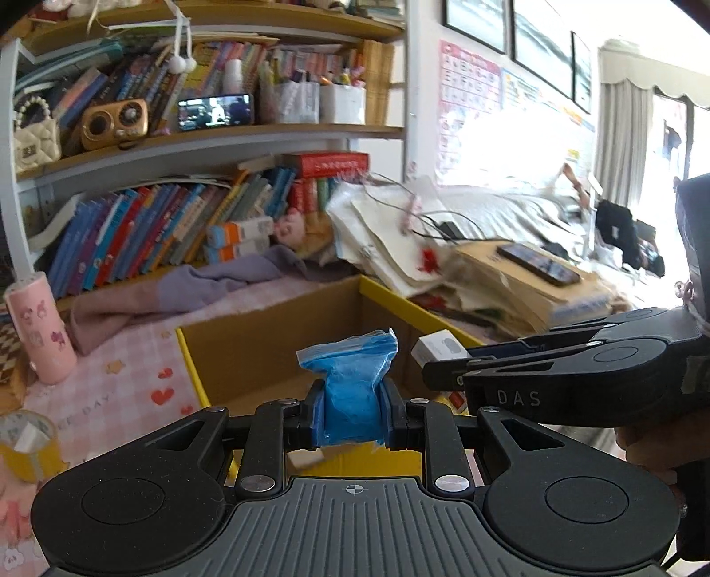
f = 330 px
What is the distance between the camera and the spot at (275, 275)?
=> 0.682 m
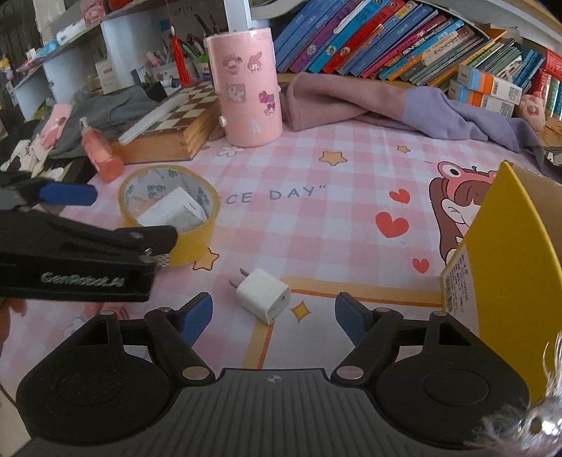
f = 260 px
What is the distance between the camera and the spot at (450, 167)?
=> 0.283 m
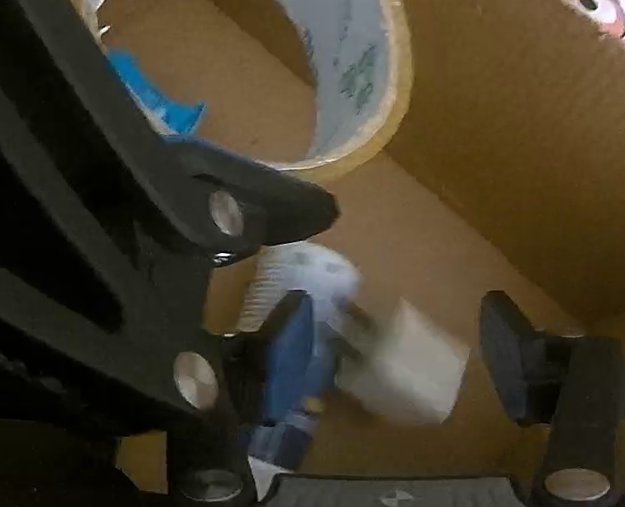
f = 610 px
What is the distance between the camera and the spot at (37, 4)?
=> 0.064 m
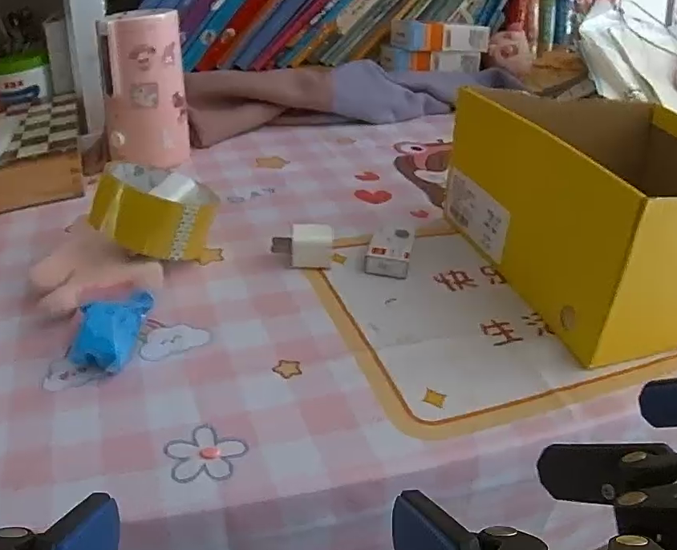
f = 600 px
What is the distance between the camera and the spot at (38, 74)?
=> 0.697 m
